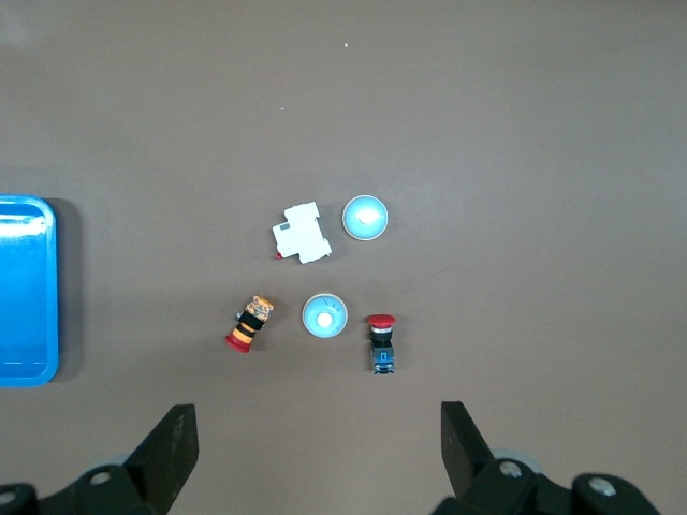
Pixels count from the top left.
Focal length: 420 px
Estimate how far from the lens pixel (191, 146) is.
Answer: It's roughly 23.0 inches from the lens.
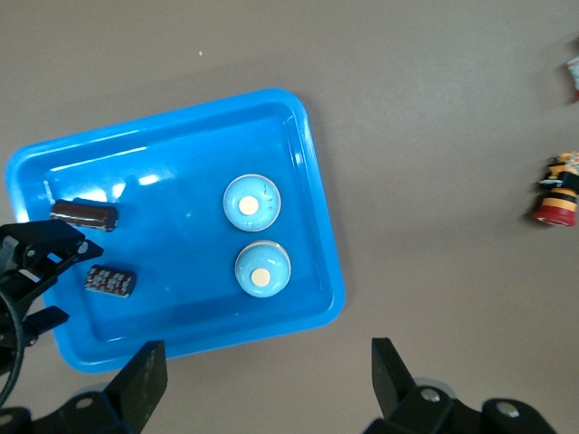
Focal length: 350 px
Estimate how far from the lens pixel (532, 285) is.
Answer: It's roughly 16.4 inches from the lens.
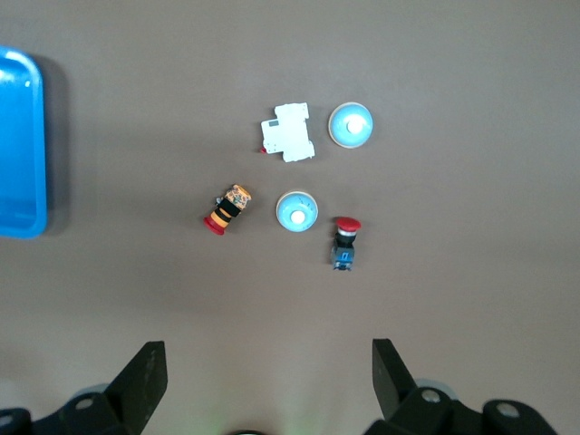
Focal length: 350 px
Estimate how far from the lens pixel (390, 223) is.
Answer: It's roughly 22.1 inches from the lens.
